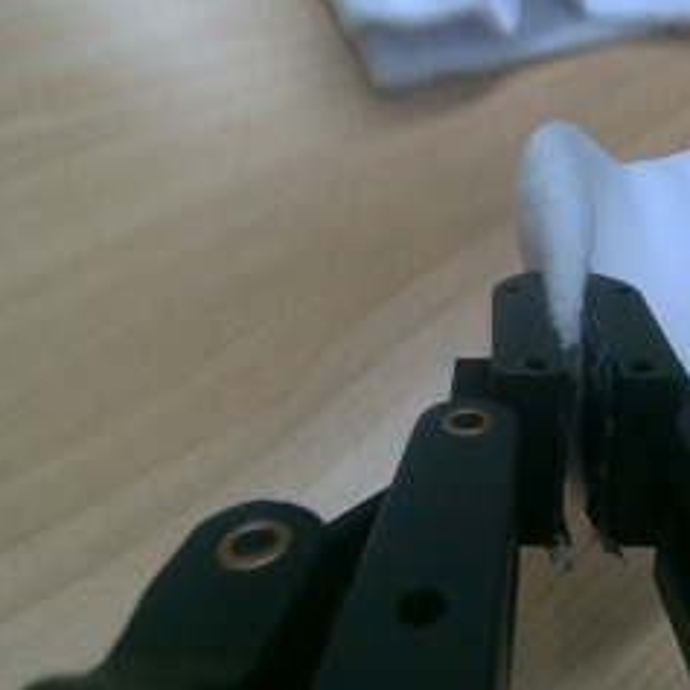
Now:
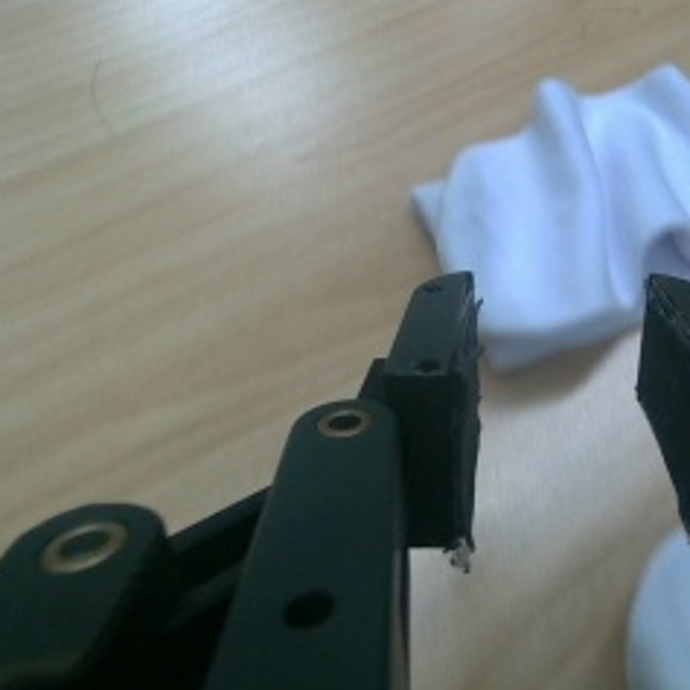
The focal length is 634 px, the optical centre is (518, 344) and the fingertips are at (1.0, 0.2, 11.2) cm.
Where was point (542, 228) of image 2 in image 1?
out of view
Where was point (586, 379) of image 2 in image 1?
[470, 103]
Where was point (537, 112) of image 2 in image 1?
out of view
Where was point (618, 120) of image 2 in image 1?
out of view
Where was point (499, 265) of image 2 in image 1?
out of view
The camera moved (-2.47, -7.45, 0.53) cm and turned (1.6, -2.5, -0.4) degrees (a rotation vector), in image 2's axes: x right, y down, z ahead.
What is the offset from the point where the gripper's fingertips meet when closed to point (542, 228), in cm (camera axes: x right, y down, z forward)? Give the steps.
Same point in image 1: out of view, so can't triangulate
Depth ≈ 18.4 cm
Right of the camera = (x − centre x) × depth ÷ focal length = (542 − 518) × 18.4 ÷ 634 = 0.7 cm
Down from the camera = (y − centre y) × depth ÷ focal length = (228 − 344) × 18.4 ÷ 634 = -3.4 cm
Offset = (right, down, depth) − fingertips = (0.7, -3.4, 18.4) − (1.0, 0.2, 11.2) = (-0.3, -3.6, 7.2) cm
Between the fingers? no
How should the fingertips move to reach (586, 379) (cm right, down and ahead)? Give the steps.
Same point in image 1: (470, 103)
Lens distortion: small
Corrected for the turn = (470, 103) rotated by (-1.6, 2.5, 0.4) degrees = (500, 123)
Disparity in y = 123 − 379 = -256 px
Pixels from centre = 123 − 344 = -221 px
Depth = (focal length × move down − pixels from centre × move ahead) ÷ disparity = (634 × (-7.45) − (-221) × 0.53) ÷ (-256) = (-4723.3 − (-117.13)) ÷ (-256) = -4606.17 ÷ (-256) = 18.0 cm
Right of the camera = (x − centre x) × depth ÷ focal length = (586 − 518) × 18.0 ÷ 634 = 1.9 cm
Down from the camera = (y − centre y) × depth ÷ focal length = (379 − 344) × 18.0 ÷ 634 = 1.0 cm
Offset = (right, down, depth) − fingertips = (1.9, 1.0, 18.0) − (1.0, 0.2, 11.2) = (0.9, 0.8, 6.8) cm
Between the fingers? no
